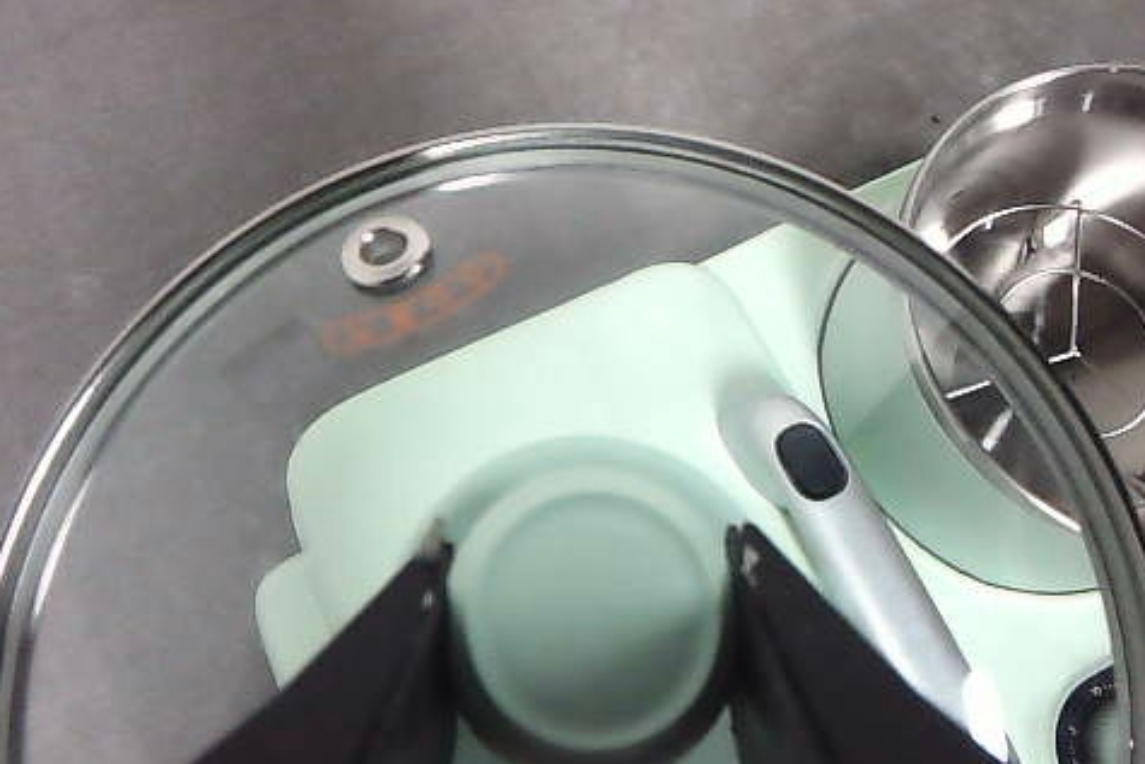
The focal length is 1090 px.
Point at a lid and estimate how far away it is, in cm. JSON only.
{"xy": [538, 348], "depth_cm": 36.2}
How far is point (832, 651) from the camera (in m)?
0.092
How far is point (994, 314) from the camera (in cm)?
16.1
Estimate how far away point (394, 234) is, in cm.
17.6
